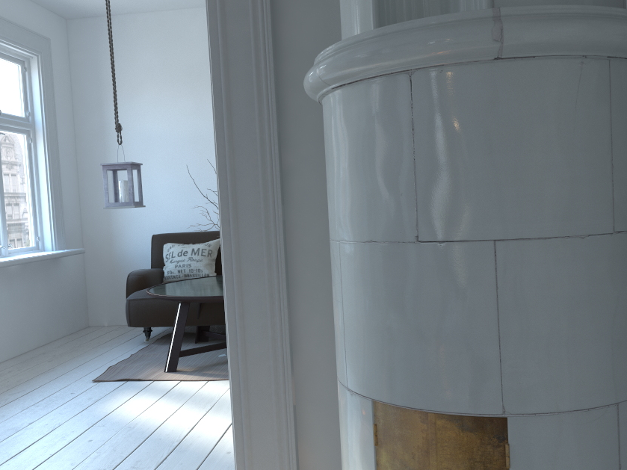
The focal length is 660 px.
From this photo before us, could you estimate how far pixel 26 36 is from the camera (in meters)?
5.28

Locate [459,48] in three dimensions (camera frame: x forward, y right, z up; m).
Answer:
(1.13, 0.25, 0.32)

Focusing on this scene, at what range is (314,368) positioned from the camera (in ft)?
6.12

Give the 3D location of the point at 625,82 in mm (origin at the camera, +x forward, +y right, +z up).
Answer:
(1198, 567, 277)

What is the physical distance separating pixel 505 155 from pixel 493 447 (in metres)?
0.52

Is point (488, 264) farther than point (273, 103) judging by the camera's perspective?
No

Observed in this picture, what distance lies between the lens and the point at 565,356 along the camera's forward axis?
1.17 meters

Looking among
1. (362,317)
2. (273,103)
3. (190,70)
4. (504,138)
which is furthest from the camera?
(190,70)

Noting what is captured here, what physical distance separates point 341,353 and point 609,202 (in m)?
0.62

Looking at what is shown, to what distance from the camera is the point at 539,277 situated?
3.80 feet

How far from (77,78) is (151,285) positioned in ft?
7.01

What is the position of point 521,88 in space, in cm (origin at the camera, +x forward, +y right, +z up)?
(114, 36, 25)

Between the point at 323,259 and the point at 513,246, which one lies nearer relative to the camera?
the point at 513,246

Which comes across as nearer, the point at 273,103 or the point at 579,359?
the point at 579,359

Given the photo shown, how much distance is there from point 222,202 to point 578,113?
0.99m

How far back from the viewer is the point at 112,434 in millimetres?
3114

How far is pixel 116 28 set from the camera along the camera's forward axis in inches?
236

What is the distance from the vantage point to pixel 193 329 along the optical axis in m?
5.74

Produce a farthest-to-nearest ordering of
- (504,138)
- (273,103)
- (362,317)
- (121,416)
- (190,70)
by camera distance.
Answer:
(190,70), (121,416), (273,103), (362,317), (504,138)

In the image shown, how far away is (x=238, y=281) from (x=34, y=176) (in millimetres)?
4255

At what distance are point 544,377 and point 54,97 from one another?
5.37m

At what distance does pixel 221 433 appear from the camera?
304cm

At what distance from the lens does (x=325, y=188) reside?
1835 millimetres
